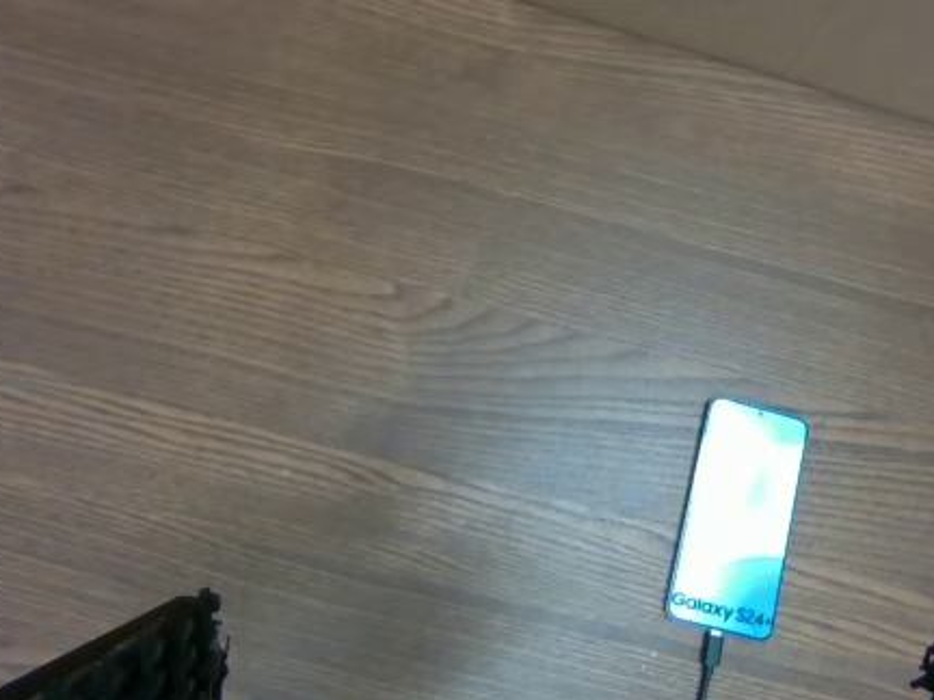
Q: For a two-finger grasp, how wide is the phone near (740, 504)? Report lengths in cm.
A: about 7.5 centimetres
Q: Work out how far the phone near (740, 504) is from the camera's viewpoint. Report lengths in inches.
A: about 19.3 inches
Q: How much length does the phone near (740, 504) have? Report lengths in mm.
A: about 155 millimetres
